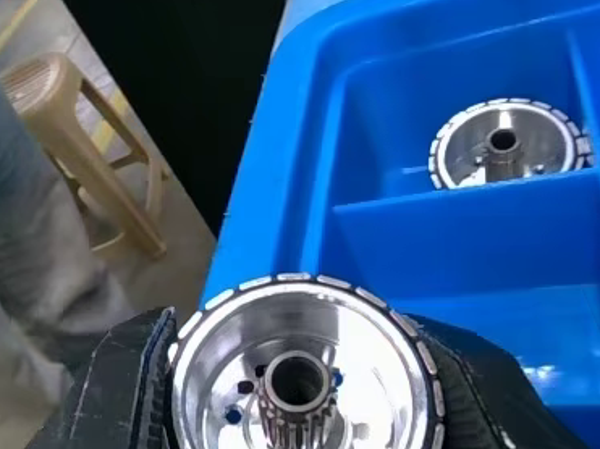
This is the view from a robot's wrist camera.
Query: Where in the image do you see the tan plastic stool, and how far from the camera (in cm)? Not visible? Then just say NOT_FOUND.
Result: [75, 131], 98.7 centimeters
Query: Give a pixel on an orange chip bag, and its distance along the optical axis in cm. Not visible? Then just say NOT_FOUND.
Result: NOT_FOUND
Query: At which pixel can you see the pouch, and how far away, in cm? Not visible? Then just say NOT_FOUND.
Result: NOT_FOUND
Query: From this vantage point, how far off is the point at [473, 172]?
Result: The depth is 15.9 centimeters.
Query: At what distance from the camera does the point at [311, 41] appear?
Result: That's 16.7 centimeters.
